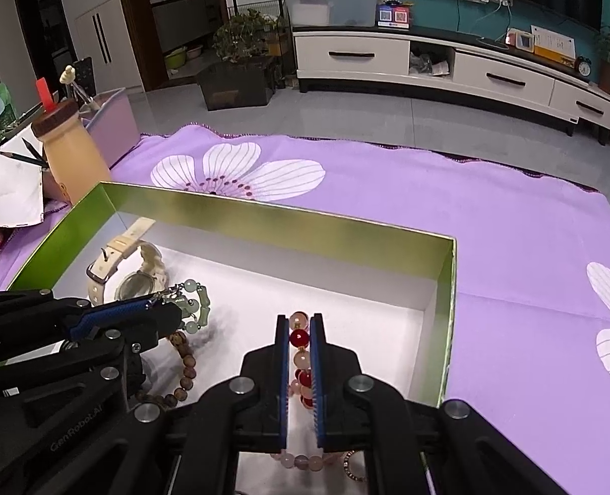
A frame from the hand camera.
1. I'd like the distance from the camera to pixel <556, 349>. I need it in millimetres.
163 mm from the camera.
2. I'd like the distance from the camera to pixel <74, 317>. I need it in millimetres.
116 mm from the camera.
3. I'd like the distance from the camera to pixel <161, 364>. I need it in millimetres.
187 mm from the camera.
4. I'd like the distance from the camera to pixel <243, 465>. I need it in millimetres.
141 mm from the camera.
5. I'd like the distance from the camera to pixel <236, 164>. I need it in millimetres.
347 mm from the camera.
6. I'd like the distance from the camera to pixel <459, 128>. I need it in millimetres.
1271 mm from the camera.
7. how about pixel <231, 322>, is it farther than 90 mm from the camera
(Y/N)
Y
